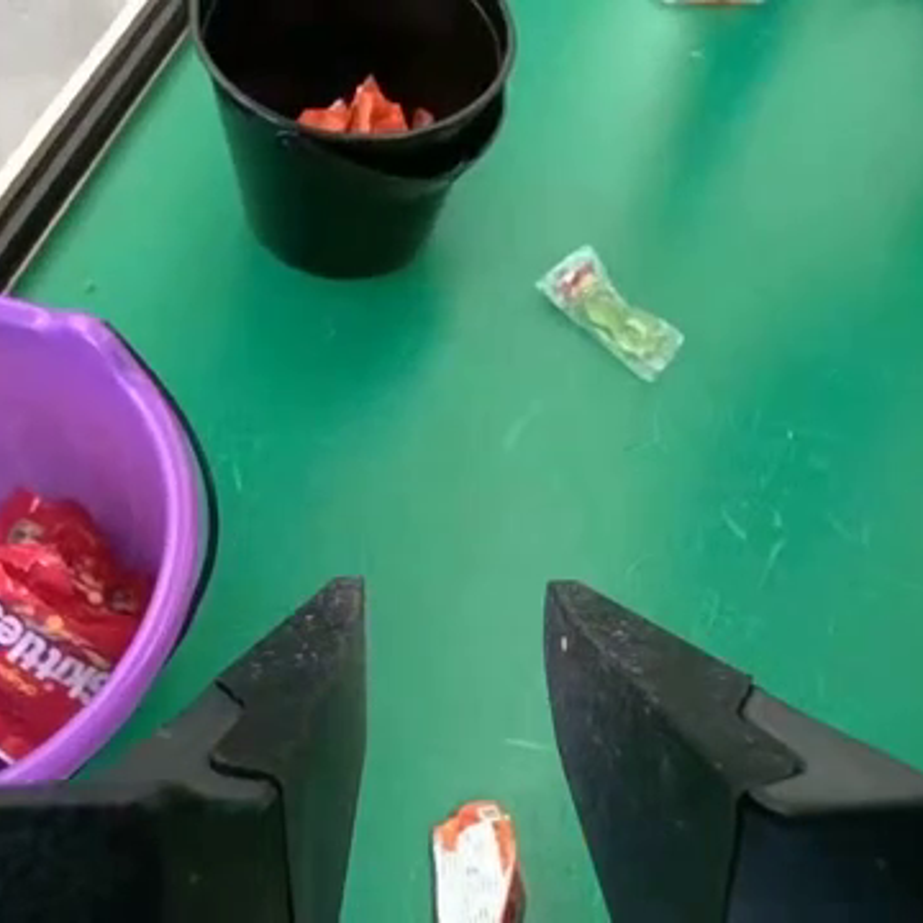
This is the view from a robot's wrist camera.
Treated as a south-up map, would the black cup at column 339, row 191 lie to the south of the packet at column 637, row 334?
Yes
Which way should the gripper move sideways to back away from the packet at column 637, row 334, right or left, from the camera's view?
Left
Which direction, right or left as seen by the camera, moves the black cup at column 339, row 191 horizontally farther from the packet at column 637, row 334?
Left
